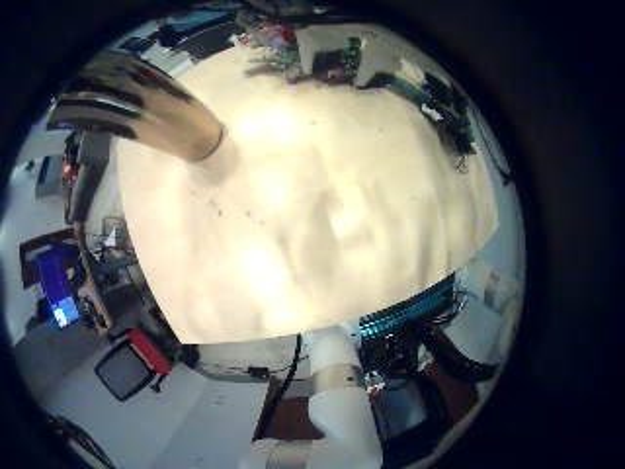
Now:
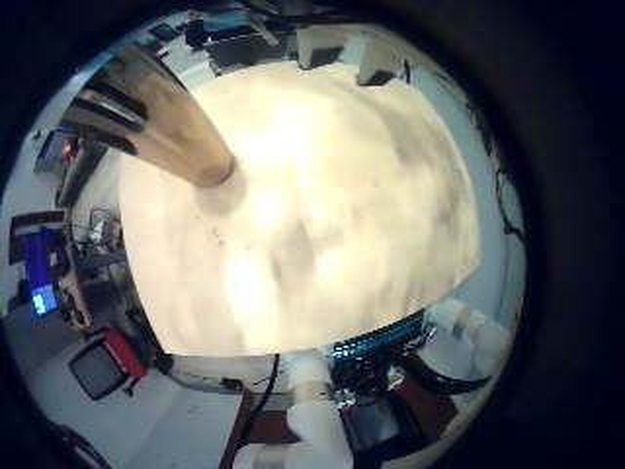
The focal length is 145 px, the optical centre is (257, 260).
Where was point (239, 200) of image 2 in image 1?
[239, 169]
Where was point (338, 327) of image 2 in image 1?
[365, 299]
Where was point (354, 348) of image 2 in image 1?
[381, 325]
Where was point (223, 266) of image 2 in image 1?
[231, 242]
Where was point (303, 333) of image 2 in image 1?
[326, 308]
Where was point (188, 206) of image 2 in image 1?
[189, 186]
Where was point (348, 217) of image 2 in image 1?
[361, 173]
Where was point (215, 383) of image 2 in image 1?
[242, 373]
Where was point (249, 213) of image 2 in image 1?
[251, 181]
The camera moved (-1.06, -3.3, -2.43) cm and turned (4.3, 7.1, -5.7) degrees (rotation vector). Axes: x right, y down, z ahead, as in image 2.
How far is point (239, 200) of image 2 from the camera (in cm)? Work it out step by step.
In image 1: (239, 169)
Lens distortion: too large to triangulate
Depth ≈ 26.4 cm
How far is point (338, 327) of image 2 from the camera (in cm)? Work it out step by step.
In image 1: (365, 299)
Lens distortion: too large to triangulate
Depth ≈ 27.2 cm
